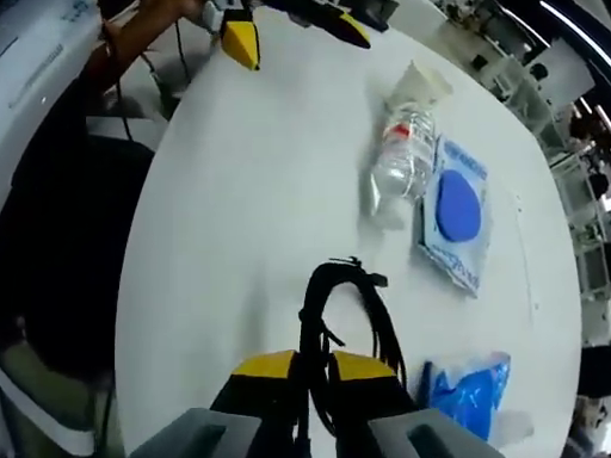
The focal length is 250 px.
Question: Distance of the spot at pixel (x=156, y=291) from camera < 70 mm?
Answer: no

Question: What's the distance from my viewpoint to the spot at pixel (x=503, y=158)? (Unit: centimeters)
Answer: Depth: 49.3 cm.

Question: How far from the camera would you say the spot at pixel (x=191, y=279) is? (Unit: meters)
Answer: The depth is 0.183 m.

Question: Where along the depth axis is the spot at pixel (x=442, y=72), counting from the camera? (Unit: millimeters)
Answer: Somewhere near 562 mm.

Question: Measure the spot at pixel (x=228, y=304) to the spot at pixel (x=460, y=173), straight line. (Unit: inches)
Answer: Best guess: 14.0 in.

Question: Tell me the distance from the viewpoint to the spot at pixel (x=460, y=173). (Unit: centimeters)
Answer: About 32.5 cm from the camera.

